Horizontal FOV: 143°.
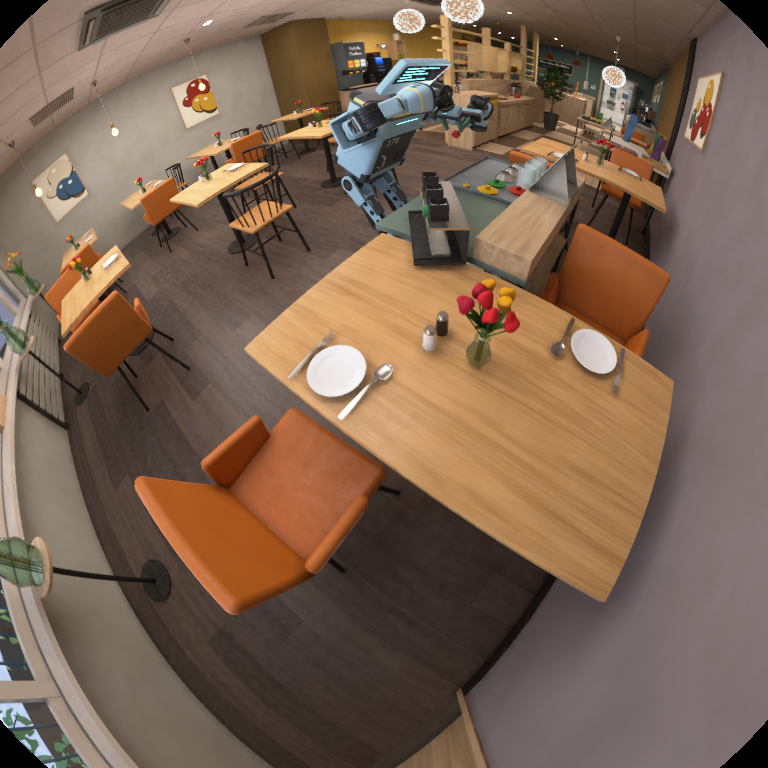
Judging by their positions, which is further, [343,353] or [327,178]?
[327,178]

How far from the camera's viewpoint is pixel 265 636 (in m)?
1.02

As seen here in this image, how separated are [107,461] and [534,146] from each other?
4083 mm

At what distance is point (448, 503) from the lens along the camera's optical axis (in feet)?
2.00

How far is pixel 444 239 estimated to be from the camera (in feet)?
3.37

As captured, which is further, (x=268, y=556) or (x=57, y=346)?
(x=57, y=346)

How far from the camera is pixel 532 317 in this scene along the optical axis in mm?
839

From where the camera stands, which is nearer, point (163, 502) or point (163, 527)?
point (163, 527)

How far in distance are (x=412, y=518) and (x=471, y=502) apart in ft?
2.50

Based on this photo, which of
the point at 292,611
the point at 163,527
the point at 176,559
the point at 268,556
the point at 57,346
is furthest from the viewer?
the point at 57,346

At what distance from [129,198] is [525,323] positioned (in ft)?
16.92

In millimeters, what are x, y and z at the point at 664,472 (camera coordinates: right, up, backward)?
(936, -295, -693)

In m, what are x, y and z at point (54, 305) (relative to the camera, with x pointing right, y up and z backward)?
(-3.161, 0.753, -1.649)

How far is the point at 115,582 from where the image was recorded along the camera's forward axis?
1.10 meters

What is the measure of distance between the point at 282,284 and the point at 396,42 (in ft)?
24.05

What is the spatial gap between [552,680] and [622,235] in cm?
358.5

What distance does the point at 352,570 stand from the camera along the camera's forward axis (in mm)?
1183

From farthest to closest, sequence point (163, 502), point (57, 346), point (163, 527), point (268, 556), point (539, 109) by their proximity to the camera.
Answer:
1. point (539, 109)
2. point (57, 346)
3. point (268, 556)
4. point (163, 502)
5. point (163, 527)

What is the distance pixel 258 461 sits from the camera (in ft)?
3.26

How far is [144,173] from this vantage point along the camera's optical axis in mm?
3056

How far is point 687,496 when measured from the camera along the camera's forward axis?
0.51 m

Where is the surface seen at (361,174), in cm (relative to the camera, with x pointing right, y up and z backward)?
(-11.4, 106.6, -131.2)

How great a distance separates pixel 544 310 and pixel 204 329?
2.23m
